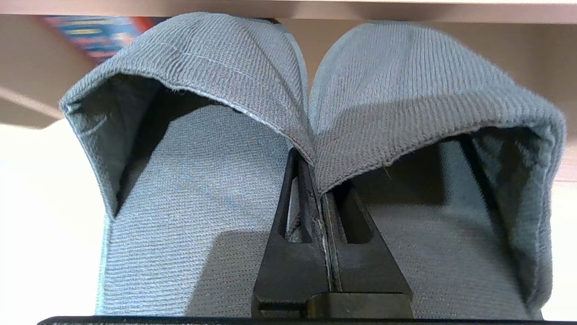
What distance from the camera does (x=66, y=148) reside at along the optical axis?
23.93 inches

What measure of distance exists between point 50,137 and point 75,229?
0.204m

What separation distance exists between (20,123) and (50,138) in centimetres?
7.6

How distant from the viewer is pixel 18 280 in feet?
1.856

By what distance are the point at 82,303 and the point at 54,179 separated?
10.05 inches

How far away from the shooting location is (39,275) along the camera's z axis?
0.567 meters

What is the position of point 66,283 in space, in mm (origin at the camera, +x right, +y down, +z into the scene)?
(-439, 237, 564)

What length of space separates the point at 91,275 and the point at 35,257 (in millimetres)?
119

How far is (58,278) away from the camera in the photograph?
566 millimetres

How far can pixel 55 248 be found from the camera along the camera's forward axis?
57.5 cm

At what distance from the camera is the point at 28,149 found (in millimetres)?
607

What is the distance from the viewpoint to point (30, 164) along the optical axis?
602mm

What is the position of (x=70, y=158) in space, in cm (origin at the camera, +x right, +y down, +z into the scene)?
(-46.1, -0.8, 60.4)

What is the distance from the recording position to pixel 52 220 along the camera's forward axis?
0.584 meters

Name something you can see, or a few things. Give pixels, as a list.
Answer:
- slippers (311,113)
